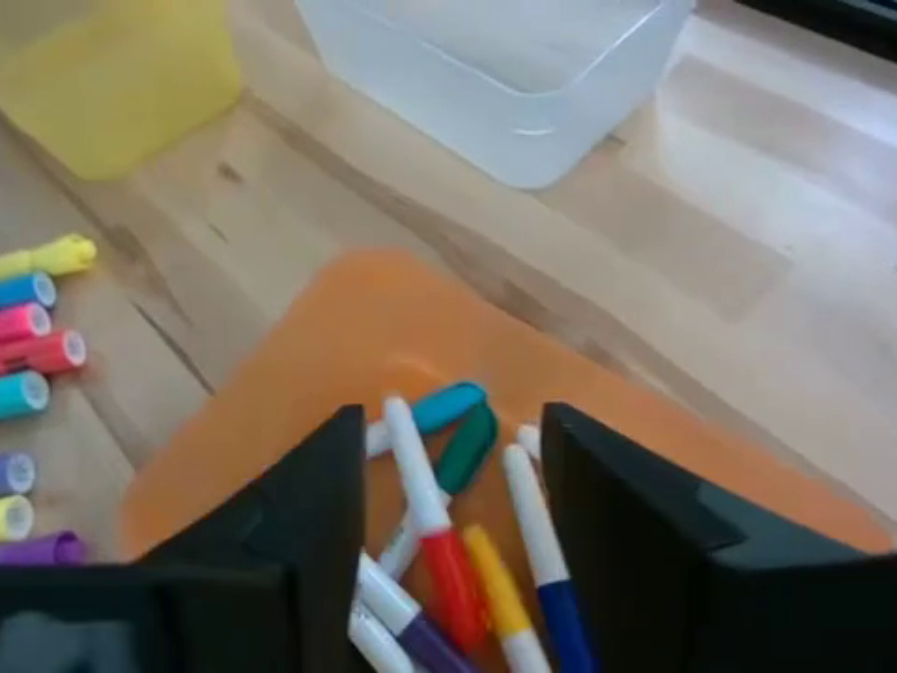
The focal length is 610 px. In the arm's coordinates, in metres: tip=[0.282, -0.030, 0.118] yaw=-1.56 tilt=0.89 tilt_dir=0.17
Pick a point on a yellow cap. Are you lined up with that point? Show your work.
Yellow cap: at (509, 614)
Going straight down, the gripper lands at: (504, 554)
Offset right in the picture ≈ 0.001 m
Offset up in the picture ≈ -0.020 m
Picture right, in the arm's axes = (cos(yaw), sin(yaw)) = (cos(-1.56), sin(-1.56)) = (0.011, -1.000)
Picture up, in the arm's axes = (-sin(yaw), cos(yaw)) = (1.000, 0.011)
Move = offset right · picture right + offset up · picture up = 0.001 · (0.011, -1.000) + (-0.020) · (1.000, 0.011) = (-0.020, -0.001) m
New position = tip + move = (0.282, -0.030) + (-0.020, -0.001) = (0.262, -0.031) m
Length of the move = √((-0.020)² + (-0.001)²) = 0.02002 m
Lined up (within 0.02 m)? 0.02002 ≥ 0.02, so no
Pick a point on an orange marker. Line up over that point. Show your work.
Orange marker: at (51, 354)
Going straight down, the gripper lands at: (504, 554)
Offset right in the picture ≈ -0.199 m
Offset up in the picture ≈ 0.090 m
Picture right, in the arm's axes = (cos(yaw), sin(yaw)) = (cos(-1.56), sin(-1.56)) = (0.011, -1.000)
Picture up, in the arm's axes = (-sin(yaw), cos(yaw)) = (1.000, 0.011)
Move = offset right · picture right + offset up · picture up = -0.199 · (0.011, -1.000) + 0.090 · (1.000, 0.011) = (0.088, 0.200) m
New position = tip + move = (0.282, -0.030) + (0.088, 0.200) = (0.370, 0.170) m
Length of the move = √(0.088² + 0.200²) = 0.219 m
Lined up before moving (within 0.02 m)? 0.219 ≥ 0.02, so no
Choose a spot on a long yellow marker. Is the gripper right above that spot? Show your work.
Long yellow marker: at (64, 255)
Going straight down, the gripper lands at: (504, 554)
Offset right in the picture ≈ -0.211 m
Offset up in the picture ≈ 0.148 m
Picture right, in the arm's axes = (cos(yaw), sin(yaw)) = (cos(-1.56), sin(-1.56)) = (0.011, -1.000)
Picture up, in the arm's axes = (-sin(yaw), cos(yaw)) = (1.000, 0.011)
Move = offset right · picture right + offset up · picture up = -0.211 · (0.011, -1.000) + 0.148 · (1.000, 0.011) = (0.146, 0.213) m
New position = tip + move = (0.282, -0.030) + (0.146, 0.213) = (0.428, 0.183) m
Length of the move = √(0.146² + 0.213²) = 0.258 m
Lined up (within 0.02 m)? 0.258 ≥ 0.02, so no
